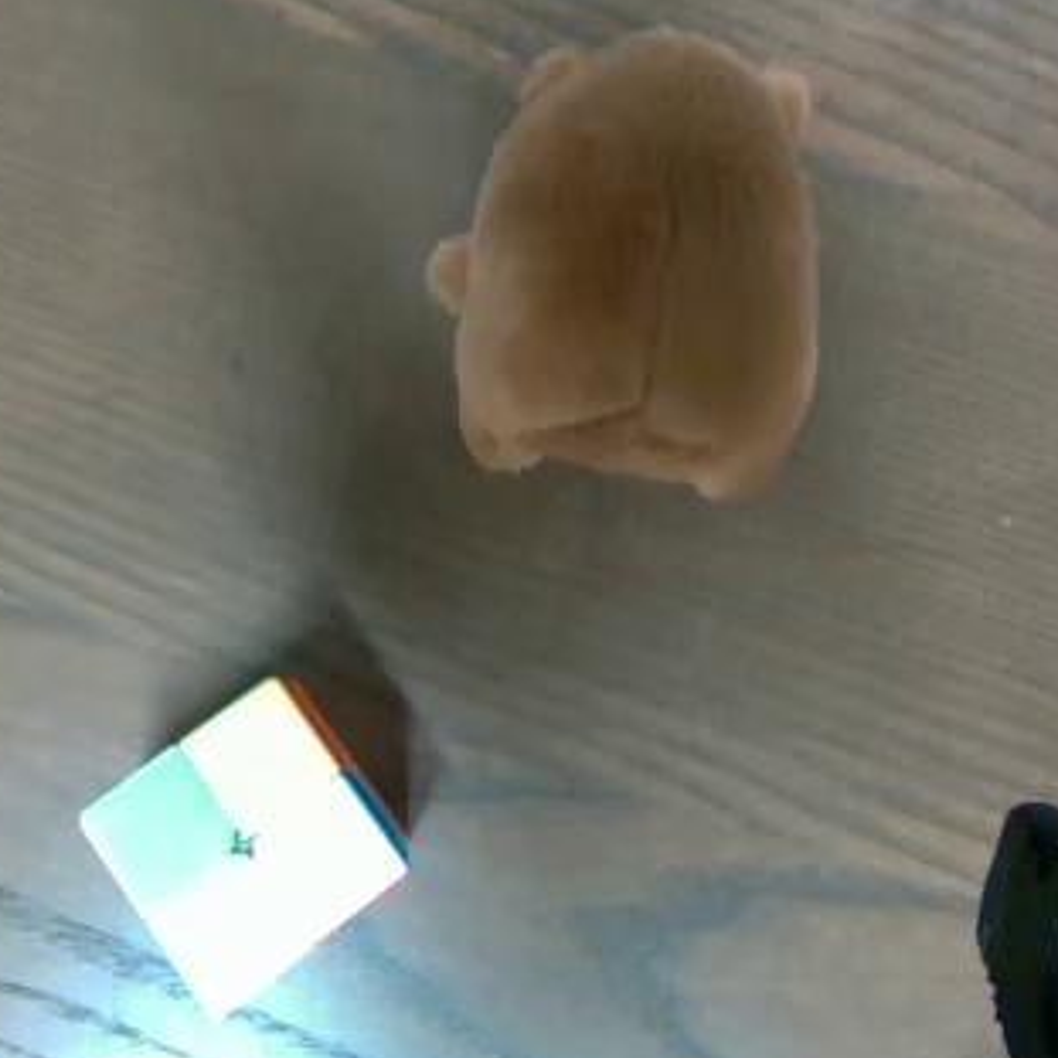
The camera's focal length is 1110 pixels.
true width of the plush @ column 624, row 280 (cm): 9.6
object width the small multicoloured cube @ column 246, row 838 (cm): 5.1
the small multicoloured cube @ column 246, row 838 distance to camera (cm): 22.5
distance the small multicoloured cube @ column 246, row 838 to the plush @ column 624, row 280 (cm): 13.8
